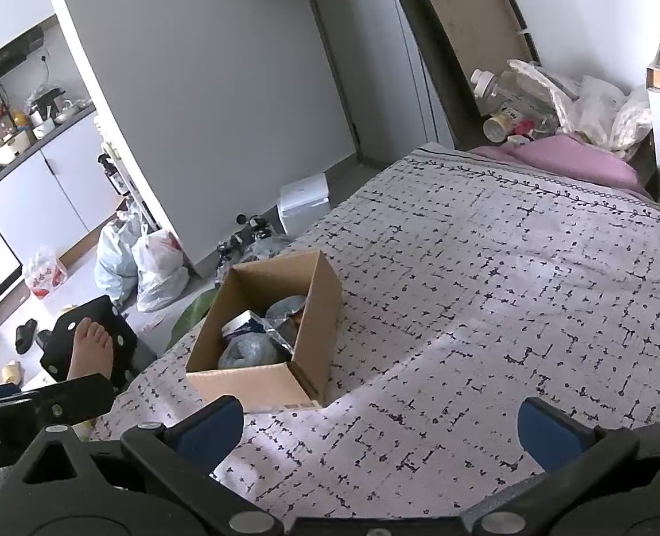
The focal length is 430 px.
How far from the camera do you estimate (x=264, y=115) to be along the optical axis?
1617 millimetres

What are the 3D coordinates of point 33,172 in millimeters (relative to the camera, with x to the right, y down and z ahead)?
(-1767, -586, 2035)

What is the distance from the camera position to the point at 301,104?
5.576 feet

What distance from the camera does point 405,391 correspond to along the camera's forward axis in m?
0.460

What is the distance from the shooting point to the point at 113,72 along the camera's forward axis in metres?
1.197

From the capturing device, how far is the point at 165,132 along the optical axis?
1.392 m

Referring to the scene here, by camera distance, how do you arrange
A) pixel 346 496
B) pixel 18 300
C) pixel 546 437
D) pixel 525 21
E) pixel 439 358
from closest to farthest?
1. pixel 546 437
2. pixel 346 496
3. pixel 439 358
4. pixel 525 21
5. pixel 18 300

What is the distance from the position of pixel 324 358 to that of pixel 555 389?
0.273 metres

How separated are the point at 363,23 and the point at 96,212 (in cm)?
191.1

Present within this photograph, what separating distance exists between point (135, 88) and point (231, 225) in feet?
2.217

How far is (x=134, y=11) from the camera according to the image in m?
1.142

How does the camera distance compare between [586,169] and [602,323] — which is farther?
[586,169]

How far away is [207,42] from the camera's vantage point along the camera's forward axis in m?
1.349

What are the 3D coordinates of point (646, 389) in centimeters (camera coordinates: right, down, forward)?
(32.7, 12.4, 34.2)

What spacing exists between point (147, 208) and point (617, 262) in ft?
5.521

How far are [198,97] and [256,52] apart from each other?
29.2 cm

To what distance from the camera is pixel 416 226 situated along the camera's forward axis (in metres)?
0.701

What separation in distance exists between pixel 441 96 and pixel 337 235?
42.6 centimetres

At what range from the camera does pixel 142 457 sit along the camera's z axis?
0.235 ft

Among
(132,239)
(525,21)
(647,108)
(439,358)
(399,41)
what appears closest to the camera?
(439,358)

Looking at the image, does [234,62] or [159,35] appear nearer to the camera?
[159,35]

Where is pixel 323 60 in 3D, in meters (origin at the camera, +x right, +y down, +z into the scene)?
(-0.047, -0.888, 1.682)

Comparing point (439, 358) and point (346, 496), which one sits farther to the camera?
point (439, 358)
